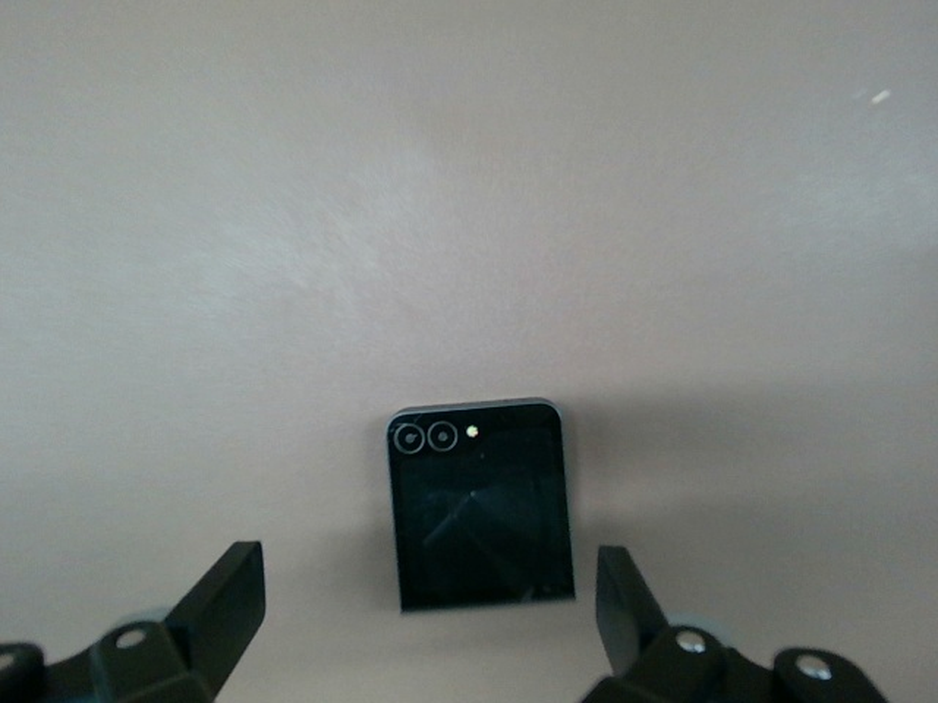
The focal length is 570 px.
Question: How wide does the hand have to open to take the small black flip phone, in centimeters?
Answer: 7.0

